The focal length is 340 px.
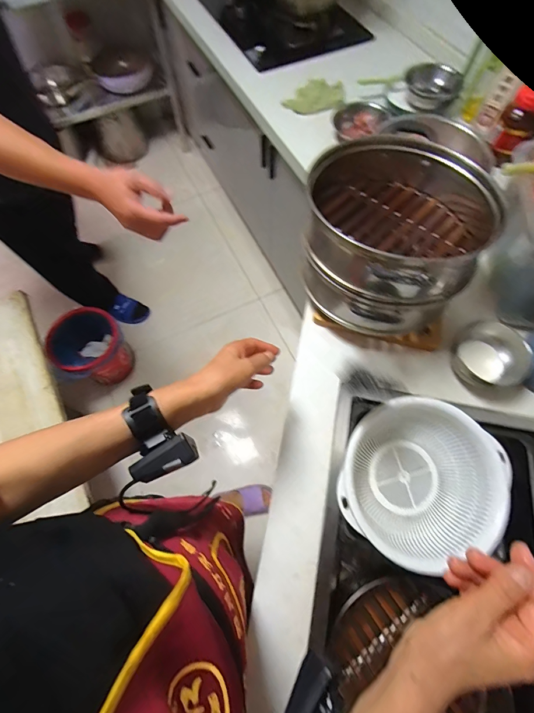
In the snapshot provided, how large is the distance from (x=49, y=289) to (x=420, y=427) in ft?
6.196

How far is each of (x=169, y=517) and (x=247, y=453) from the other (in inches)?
42.47

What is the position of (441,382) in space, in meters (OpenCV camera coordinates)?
(0.333, 0.050, 0.645)

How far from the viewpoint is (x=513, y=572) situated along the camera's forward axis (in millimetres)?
278

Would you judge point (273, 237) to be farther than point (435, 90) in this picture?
Yes

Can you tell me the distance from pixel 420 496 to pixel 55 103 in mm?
2084

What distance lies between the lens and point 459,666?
25.2cm

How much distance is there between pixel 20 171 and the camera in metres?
0.570

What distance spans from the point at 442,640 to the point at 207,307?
4.879 feet

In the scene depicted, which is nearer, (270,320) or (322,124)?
(322,124)

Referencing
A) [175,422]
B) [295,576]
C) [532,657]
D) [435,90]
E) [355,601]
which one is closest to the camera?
[532,657]

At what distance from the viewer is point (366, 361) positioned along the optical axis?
0.660m

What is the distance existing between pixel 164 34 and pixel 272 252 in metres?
1.087

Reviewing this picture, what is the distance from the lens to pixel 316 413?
62.7 cm

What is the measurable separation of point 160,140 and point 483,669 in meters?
2.378

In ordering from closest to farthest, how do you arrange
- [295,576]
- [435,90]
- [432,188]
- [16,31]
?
[295,576]
[432,188]
[435,90]
[16,31]

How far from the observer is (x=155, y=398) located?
0.375m

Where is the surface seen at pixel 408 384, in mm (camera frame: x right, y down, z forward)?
(265, 52, 633)

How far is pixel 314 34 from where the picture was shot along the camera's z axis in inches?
41.61

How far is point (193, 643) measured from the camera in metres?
0.272

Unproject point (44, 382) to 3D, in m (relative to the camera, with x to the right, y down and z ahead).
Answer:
(-0.615, 0.072, 0.933)

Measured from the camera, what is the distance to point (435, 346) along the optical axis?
66.0cm

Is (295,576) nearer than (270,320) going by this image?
Yes
